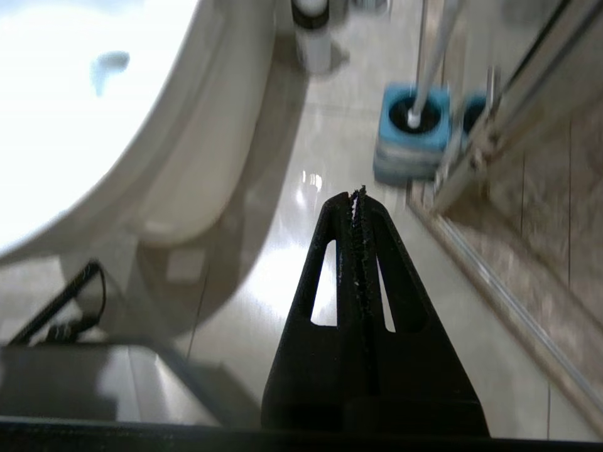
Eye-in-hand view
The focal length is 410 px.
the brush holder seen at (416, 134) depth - 22 inches
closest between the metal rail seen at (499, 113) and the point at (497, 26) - The metal rail seen at (499, 113)
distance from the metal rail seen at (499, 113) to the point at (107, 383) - 19 inches
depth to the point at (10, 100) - 20 inches
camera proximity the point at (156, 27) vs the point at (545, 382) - The point at (156, 27)
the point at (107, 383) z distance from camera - 17 inches
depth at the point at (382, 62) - 30 inches
